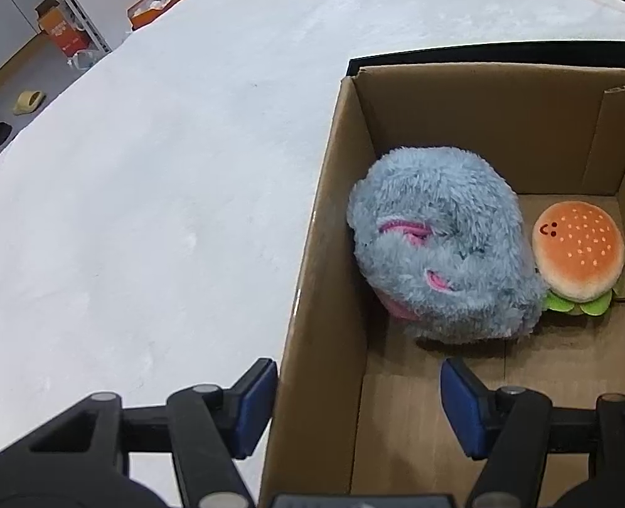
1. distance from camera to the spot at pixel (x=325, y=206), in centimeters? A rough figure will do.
18cm or so.
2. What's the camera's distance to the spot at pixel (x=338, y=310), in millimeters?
Depth: 191mm.
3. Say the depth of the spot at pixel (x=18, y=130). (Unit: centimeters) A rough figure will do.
About 165cm.
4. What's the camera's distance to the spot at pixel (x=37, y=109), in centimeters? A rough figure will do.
The camera is 167cm from the spot at pixel (x=37, y=109).
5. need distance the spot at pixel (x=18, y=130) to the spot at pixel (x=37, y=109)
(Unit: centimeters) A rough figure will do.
It comes to 12cm.
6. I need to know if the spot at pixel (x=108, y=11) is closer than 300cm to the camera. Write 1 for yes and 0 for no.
1
